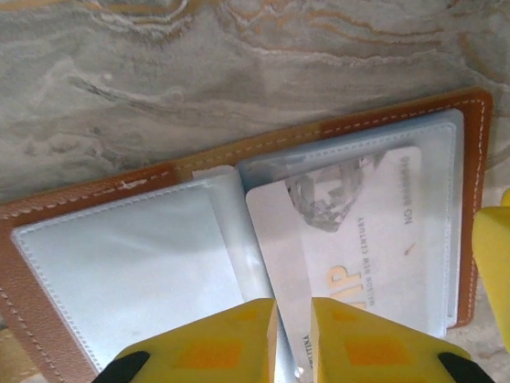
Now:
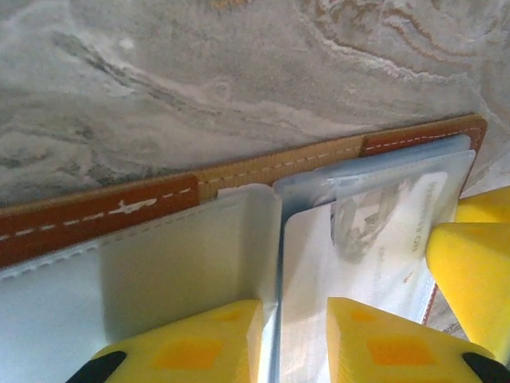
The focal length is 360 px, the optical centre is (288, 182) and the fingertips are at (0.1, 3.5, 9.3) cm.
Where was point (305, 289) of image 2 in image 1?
[283, 250]
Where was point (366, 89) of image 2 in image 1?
[309, 79]
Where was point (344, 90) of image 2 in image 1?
[284, 84]
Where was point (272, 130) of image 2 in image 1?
[226, 120]
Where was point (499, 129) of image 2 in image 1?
out of view
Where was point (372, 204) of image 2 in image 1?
[332, 179]
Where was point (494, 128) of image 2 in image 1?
out of view
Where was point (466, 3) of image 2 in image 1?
out of view
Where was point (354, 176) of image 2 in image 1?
[300, 156]
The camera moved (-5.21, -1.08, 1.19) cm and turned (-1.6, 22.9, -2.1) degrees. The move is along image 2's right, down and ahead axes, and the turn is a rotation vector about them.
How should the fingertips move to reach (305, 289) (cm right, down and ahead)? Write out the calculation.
Same point in image 1: (283, 250)
Lens distortion: small
With the camera's turn undone = (283, 250) rotated by (1.6, -22.9, 2.1) degrees = (128, 242)
Disparity in x = 128 - 305 = -177 px
Pixels from centre = 128 - 288 = -160 px
Depth = (focal length * move right - pixels from centre * move ahead) / disparity = (360 * (-5.21) - (-160) * 1.19) / (-177) = (-1875.6 - (-190.4)) / (-177) = -1685.2 / (-177) = 9.5 cm
Right of the camera = (x - centre x) * depth / focal length = (305 - 288) * 9.5 / 360 = 0.4 cm
Down from the camera = (y - centre y) * depth / focal length = (289 - 182) * 9.5 / 360 = 2.8 cm
From the fingertips = (right, down, depth) - fingertips = (0.4, 2.8, 9.5) - (0.1, 3.5, 9.3) = (0.3, -0.7, 0.2) cm
Would the fingertips close on that exact spot? maybe
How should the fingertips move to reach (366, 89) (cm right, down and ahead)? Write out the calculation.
Same point in image 1: (309, 79)
Lens distortion: small
With the camera's turn undone = (309, 79) rotated by (1.6, -22.9, 2.1) degrees = (164, 60)
Disparity in x = 164 - 366 = -202 px
Pixels from centre = 164 - 288 = -124 px
Depth = (focal length * move right - pixels from centre * move ahead) / disparity = (360 * (-5.21) - (-124) * 1.19) / (-202) = (-1875.6 - (-147.56)) / (-202) = -1728.04 / (-202) = 8.6 cm
Right of the camera = (x - centre x) * depth / focal length = (366 - 288) * 8.6 / 360 = 1.9 cm
Down from the camera = (y - centre y) * depth / focal length = (89 - 182) * 8.6 / 360 = -2.2 cm
From the fingertips = (right, down, depth) - fingertips = (1.9, -2.2, 8.6) - (0.1, 3.5, 9.3) = (1.8, -5.7, -0.7) cm
Would the fingertips close on that exact spot? no
